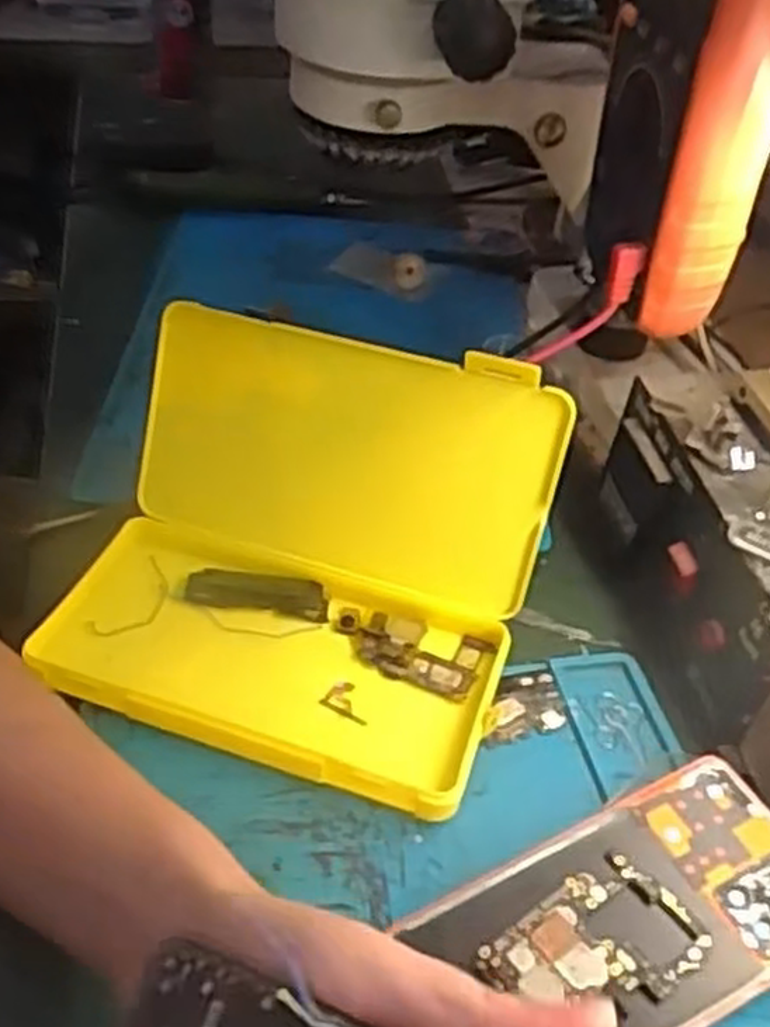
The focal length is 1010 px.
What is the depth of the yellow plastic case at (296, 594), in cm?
43.4
